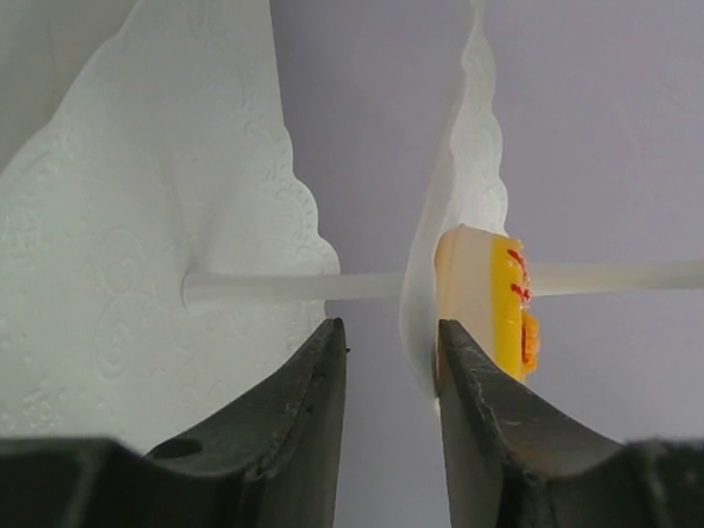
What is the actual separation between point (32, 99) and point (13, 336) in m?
0.074

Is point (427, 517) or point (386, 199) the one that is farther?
point (427, 517)

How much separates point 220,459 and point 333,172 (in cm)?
43.2

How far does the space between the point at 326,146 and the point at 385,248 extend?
0.095 metres

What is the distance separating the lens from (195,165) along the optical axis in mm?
281

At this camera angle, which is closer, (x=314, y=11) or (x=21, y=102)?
(x=21, y=102)

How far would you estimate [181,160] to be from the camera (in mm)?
268

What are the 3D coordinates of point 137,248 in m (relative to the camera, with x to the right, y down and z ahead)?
(-0.080, -0.006, 0.232)

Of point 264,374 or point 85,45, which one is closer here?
point 85,45

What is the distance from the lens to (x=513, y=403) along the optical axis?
9.0cm

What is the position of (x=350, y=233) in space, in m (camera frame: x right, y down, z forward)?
(0.000, -0.025, 0.495)

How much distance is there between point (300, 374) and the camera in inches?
4.22

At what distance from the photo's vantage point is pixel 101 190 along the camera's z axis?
0.212m

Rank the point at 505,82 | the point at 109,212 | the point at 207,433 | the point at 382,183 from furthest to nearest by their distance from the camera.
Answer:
the point at 382,183, the point at 505,82, the point at 109,212, the point at 207,433

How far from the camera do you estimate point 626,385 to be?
46.6 cm

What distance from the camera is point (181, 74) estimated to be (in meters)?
0.271

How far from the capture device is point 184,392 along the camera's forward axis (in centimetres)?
26.0

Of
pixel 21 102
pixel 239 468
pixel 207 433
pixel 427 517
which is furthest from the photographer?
pixel 427 517

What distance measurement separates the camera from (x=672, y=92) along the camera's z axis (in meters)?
0.419

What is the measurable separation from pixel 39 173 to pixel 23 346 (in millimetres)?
50

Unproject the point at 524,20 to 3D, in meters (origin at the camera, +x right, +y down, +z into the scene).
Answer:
(0.129, -0.182, 0.435)

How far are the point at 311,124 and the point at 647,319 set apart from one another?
1.013ft

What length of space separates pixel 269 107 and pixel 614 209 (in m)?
0.267
